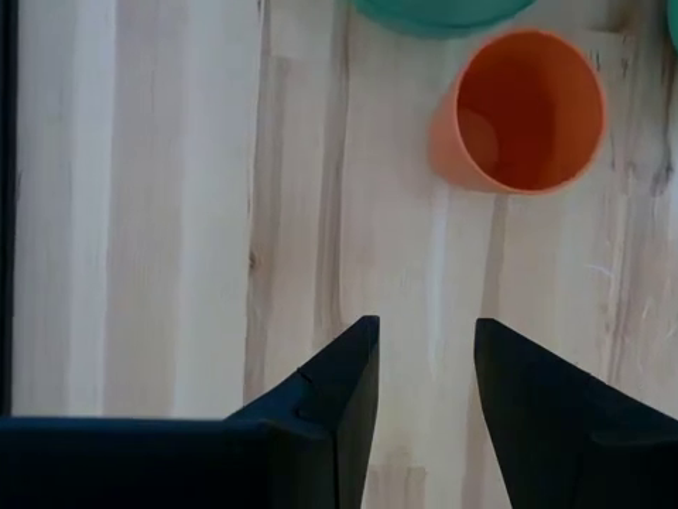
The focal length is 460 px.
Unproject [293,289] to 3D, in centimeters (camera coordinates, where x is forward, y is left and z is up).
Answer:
(31.2, 3.0, -2.3)

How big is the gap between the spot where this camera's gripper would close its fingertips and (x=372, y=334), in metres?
0.02

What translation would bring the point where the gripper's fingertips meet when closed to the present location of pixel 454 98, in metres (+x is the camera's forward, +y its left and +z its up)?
(0.103, -0.033, 0.094)

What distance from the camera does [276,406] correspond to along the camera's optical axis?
6.4cm

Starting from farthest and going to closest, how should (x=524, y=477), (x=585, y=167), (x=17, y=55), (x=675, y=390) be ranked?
(x=675, y=390), (x=17, y=55), (x=585, y=167), (x=524, y=477)

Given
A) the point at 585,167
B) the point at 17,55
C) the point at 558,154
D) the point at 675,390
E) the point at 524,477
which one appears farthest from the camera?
the point at 675,390

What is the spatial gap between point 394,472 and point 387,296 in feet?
0.42

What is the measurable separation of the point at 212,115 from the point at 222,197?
5.2 cm

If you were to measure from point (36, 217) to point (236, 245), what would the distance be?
0.397ft

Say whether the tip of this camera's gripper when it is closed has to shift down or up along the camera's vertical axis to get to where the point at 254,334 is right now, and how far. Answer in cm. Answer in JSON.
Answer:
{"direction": "down", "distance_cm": 3.3}

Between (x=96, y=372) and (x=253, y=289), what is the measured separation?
4.43 inches

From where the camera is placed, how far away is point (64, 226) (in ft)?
0.99

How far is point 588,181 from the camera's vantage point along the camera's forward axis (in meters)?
0.32

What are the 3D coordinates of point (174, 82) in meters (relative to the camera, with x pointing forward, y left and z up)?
(0.299, 0.103, 0.108)

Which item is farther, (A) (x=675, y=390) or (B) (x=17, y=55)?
(A) (x=675, y=390)

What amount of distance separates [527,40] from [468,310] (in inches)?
7.02

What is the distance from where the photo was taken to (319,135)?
0.31m

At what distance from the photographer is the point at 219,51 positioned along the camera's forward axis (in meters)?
0.30

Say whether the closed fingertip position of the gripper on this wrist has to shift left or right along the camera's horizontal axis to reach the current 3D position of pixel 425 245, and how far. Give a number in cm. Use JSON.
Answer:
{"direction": "right", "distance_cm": 4.0}

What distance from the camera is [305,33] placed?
0.989 feet

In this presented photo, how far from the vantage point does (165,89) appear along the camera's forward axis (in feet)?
0.98

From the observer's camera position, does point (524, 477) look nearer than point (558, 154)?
Yes

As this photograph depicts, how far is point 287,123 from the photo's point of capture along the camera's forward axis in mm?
304

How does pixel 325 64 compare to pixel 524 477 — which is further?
pixel 325 64

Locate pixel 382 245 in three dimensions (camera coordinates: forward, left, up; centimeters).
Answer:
(31.3, -3.0, 0.6)

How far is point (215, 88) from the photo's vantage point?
0.986 feet

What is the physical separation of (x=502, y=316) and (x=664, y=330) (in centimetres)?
13.5
